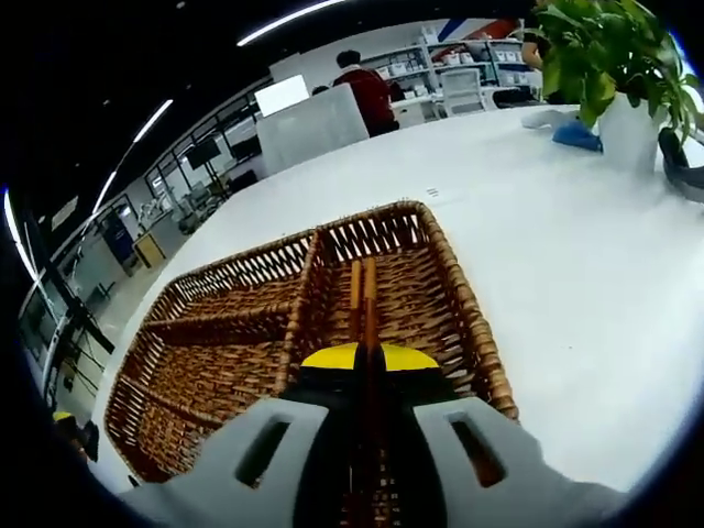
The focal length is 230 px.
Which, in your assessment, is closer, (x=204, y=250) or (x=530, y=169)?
(x=530, y=169)

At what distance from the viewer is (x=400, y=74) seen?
2.850 metres

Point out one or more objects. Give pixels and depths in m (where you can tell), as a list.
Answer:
- potted plant [612,66]
- wicker tray [209,363]: 0.168 m

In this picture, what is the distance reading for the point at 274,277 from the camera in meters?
0.244

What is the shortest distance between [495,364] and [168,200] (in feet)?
20.057

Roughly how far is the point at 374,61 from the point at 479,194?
12.742ft

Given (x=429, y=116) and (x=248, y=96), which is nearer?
(x=429, y=116)

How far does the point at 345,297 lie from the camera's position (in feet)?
0.616

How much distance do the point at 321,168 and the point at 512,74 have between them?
3.649 metres

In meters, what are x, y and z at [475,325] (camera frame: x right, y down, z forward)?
(0.050, 0.035, 0.092)

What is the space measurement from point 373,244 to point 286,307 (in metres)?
0.102

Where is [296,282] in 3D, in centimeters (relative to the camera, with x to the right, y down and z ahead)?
(-6.9, 3.6, 23.0)

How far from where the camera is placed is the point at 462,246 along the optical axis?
0.211 m

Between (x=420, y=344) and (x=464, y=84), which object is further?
(x=464, y=84)

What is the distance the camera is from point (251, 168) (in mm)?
3457

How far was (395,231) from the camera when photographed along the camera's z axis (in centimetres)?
21.5

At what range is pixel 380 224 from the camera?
21.3 cm

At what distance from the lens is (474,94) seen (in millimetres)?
1574
